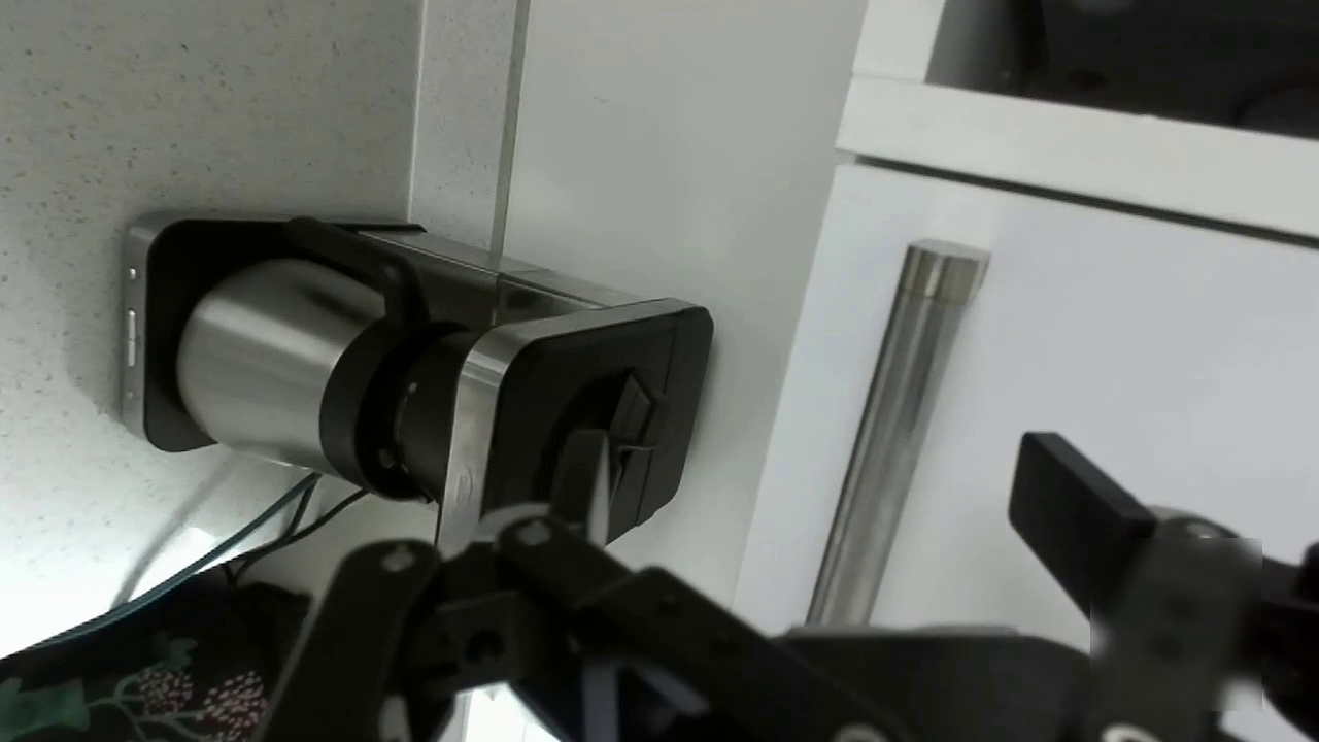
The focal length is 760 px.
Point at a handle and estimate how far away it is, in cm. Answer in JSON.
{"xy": [885, 444], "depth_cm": 18.7}
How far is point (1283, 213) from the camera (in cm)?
16.4
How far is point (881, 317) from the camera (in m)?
0.21
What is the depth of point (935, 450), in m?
0.21
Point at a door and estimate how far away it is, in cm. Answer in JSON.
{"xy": [1112, 339], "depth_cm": 18.3}
